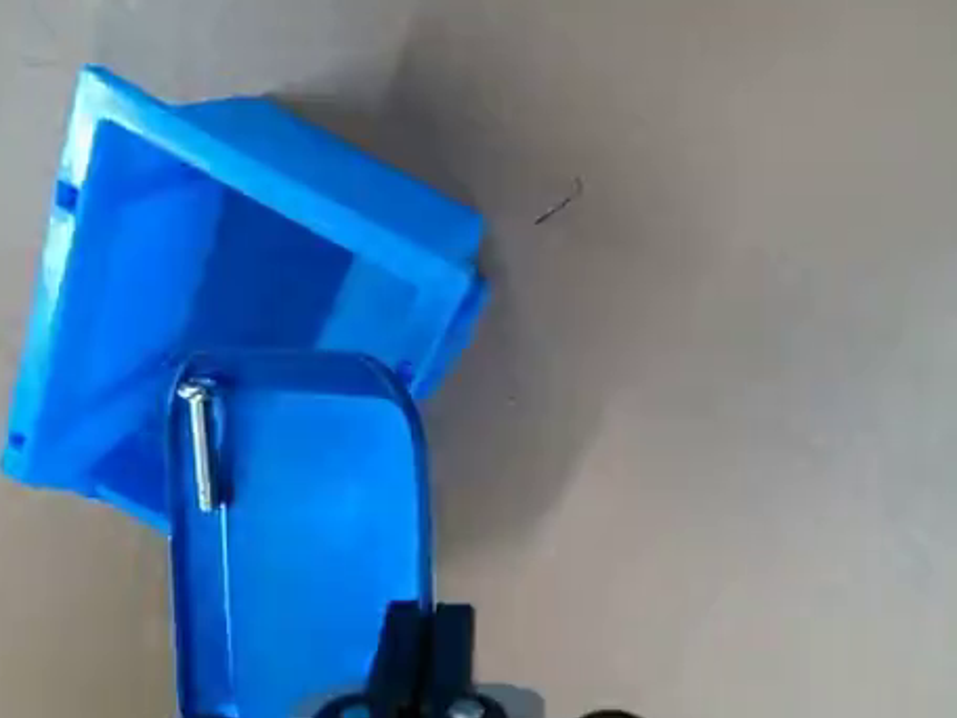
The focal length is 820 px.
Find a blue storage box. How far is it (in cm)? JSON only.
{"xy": [219, 223], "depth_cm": 29.3}
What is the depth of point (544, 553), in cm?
31.7
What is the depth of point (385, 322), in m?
0.294
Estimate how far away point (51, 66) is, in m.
0.293
